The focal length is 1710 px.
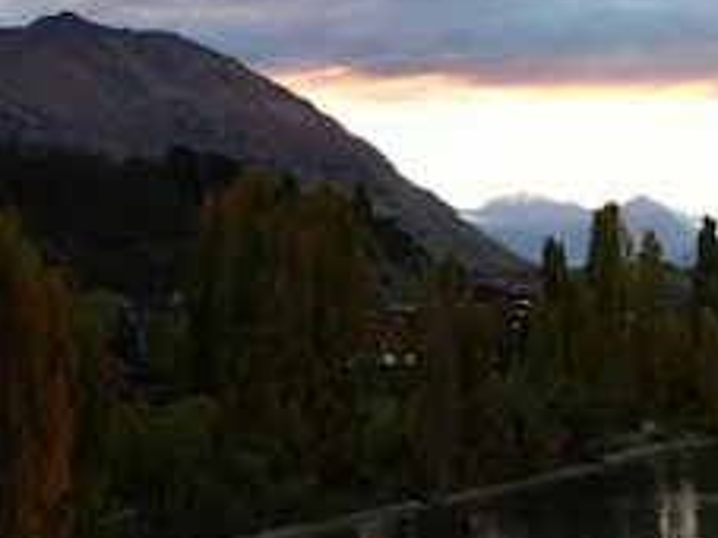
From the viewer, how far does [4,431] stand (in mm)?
67667

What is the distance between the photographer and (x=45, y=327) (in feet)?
232

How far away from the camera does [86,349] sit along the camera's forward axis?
2993 inches

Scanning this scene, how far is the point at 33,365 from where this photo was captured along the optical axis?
69047 mm

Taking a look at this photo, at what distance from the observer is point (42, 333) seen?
2757 inches

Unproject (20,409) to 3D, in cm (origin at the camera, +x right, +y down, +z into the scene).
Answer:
(-1339, 560, 6793)

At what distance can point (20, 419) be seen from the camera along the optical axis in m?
67.8

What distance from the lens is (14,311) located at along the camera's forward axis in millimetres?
69536

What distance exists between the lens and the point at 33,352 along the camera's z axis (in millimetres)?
69193

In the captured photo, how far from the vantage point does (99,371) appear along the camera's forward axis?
75470 millimetres
